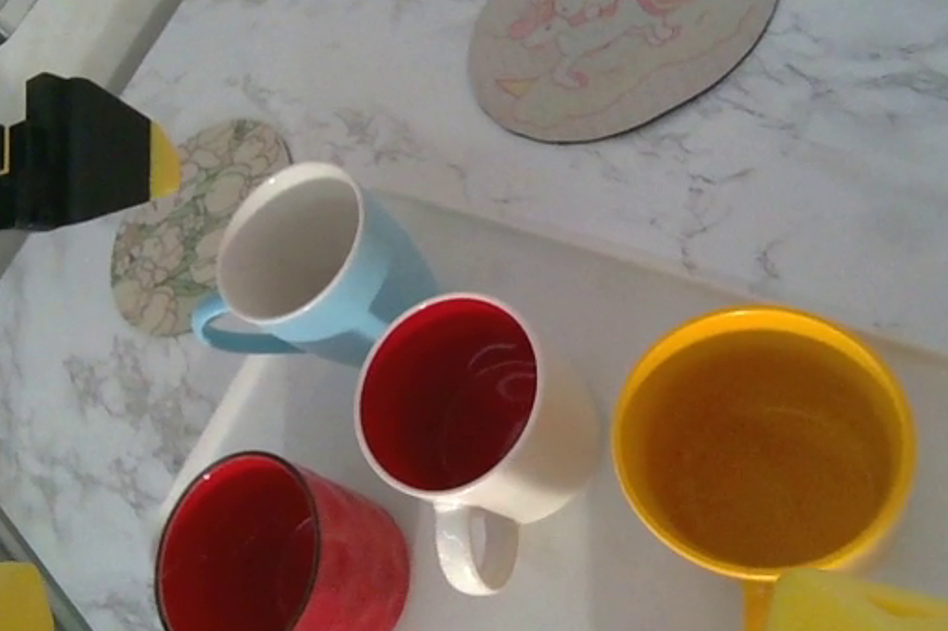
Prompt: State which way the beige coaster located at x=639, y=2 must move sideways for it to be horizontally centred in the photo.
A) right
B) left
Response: B

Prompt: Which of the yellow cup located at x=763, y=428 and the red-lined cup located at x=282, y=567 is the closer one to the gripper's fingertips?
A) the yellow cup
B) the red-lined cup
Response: A

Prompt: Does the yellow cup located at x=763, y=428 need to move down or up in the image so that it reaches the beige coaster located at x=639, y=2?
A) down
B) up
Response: B

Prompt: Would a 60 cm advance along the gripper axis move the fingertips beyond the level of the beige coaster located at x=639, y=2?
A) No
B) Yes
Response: B

